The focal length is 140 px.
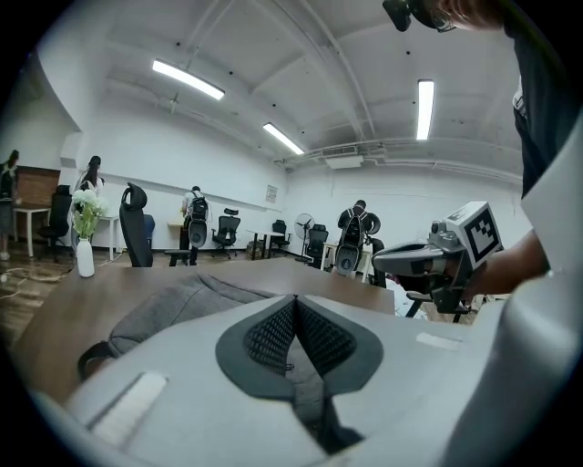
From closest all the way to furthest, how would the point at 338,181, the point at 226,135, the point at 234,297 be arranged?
the point at 234,297, the point at 226,135, the point at 338,181

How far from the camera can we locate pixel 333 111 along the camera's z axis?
2141 mm

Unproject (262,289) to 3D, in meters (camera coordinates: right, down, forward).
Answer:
(-0.117, 0.231, 0.489)

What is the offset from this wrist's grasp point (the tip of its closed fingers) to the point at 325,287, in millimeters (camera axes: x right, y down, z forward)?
(134, 210, 468)

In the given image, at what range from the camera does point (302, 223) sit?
3.97 m

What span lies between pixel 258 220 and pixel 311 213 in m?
1.58

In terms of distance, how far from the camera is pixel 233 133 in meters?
2.65

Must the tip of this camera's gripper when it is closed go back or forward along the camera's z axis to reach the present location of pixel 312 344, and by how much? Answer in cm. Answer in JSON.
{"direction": "back", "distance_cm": 2.9}

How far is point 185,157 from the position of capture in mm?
2142

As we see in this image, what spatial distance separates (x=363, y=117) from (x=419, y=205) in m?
2.21

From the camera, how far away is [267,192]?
13.109 feet

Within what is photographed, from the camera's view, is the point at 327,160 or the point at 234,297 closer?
the point at 234,297

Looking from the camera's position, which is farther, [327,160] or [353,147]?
[327,160]

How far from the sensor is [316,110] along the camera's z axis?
220.5 centimetres

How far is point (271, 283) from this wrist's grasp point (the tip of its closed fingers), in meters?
0.50

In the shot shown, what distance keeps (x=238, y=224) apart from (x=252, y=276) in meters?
2.64

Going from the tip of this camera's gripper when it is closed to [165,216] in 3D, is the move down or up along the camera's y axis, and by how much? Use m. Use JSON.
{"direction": "up", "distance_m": 0.289}

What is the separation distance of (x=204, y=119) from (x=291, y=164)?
2846mm

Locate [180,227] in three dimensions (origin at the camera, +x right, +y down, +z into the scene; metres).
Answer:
(-2.281, -0.023, 2.324)

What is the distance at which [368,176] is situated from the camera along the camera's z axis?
3112 mm

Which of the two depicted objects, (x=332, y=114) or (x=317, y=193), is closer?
(x=332, y=114)

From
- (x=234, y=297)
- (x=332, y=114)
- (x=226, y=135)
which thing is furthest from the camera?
(x=226, y=135)

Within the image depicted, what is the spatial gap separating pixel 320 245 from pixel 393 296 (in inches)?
114.99

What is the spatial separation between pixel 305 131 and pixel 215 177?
2.36 meters

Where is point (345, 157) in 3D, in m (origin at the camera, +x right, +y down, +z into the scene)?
(1.199, -1.654, 2.872)

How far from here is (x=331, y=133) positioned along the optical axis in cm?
280.9

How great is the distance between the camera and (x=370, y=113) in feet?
6.20
